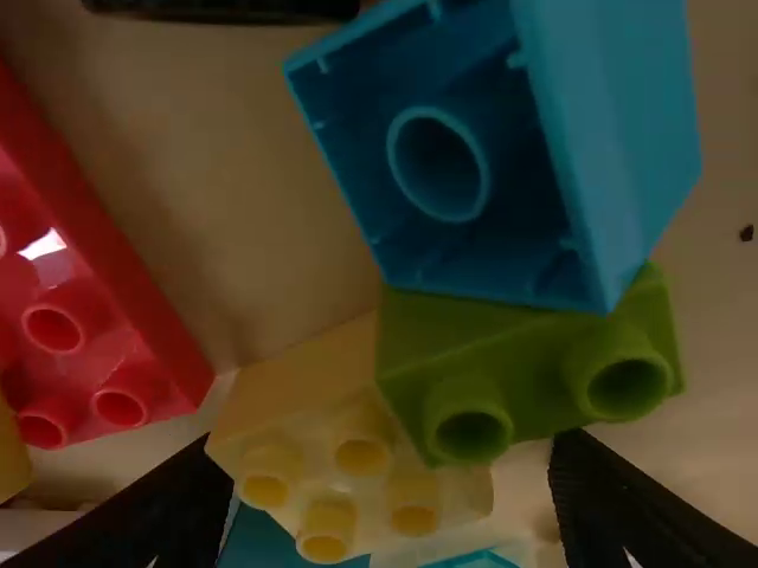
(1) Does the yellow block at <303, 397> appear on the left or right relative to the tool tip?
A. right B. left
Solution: B
